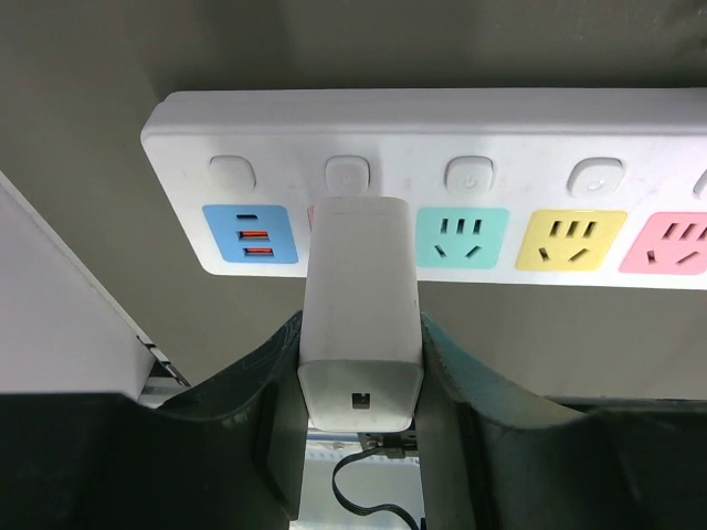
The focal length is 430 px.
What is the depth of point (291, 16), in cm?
14.2
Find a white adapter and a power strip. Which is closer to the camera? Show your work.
White adapter: at (359, 372), depth: about 10.6 cm
Power strip: at (554, 187), depth: about 14.8 cm
Compare the depths: 10.6 < 14.8
Answer: white adapter
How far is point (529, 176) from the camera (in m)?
0.146
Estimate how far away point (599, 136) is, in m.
0.133
